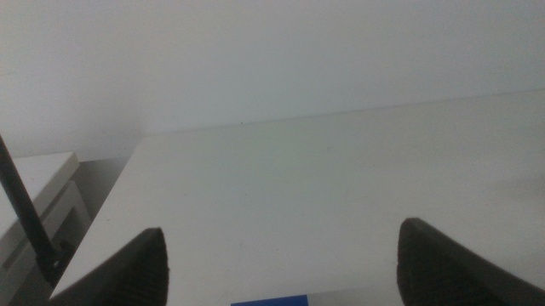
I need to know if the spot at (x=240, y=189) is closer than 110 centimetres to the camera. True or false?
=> True
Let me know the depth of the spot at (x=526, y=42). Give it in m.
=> Approx. 0.592 metres
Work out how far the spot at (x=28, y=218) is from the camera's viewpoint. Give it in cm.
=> Approx. 46.0 centimetres
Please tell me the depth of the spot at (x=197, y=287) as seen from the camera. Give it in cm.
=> Approx. 34.4 centimetres
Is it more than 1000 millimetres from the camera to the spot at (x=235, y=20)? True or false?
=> False
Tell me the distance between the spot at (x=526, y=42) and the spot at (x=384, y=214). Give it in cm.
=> Approx. 40.6 centimetres
